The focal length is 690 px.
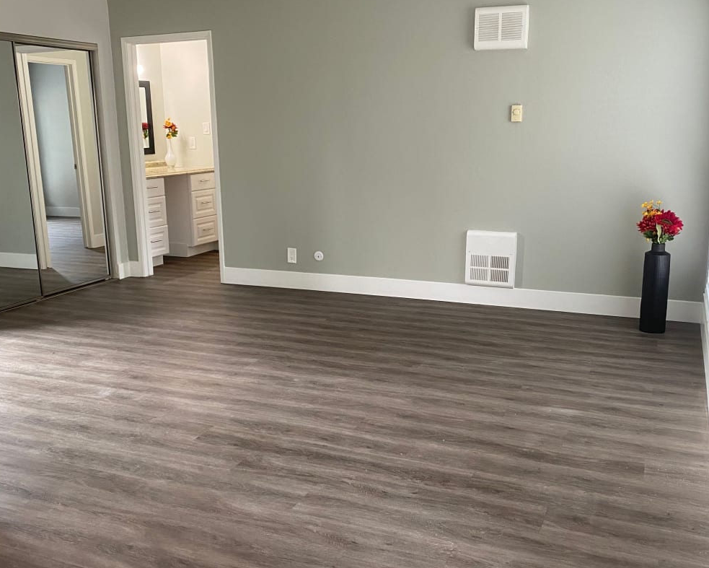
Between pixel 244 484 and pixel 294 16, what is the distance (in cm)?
408

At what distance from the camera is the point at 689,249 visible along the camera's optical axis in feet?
15.7

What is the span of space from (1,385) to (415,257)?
122 inches

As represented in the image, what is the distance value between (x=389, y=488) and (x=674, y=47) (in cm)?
365

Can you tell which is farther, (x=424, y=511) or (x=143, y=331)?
(x=143, y=331)

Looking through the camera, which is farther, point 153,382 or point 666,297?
point 666,297

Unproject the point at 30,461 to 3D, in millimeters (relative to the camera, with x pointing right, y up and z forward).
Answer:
(-1366, -749, 2902)

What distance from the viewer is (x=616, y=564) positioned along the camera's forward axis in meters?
2.17

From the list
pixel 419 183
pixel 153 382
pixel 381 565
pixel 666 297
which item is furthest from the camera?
pixel 419 183

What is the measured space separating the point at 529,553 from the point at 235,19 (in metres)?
4.90

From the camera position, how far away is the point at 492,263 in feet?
17.3

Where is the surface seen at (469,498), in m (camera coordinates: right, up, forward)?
(0.43, -0.81, 2.58)

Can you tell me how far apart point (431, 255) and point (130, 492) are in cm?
338

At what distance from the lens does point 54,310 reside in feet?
17.6

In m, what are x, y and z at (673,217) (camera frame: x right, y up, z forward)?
(2.10, 0.44, 4.52)

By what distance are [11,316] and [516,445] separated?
13.1 ft

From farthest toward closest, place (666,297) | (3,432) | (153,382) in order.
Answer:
1. (666,297)
2. (153,382)
3. (3,432)

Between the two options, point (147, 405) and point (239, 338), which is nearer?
point (147, 405)

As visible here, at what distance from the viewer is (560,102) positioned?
193 inches

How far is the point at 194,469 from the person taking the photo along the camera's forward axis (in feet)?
9.26

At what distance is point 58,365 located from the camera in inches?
162

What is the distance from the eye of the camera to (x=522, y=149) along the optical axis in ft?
16.7

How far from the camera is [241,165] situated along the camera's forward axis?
598cm
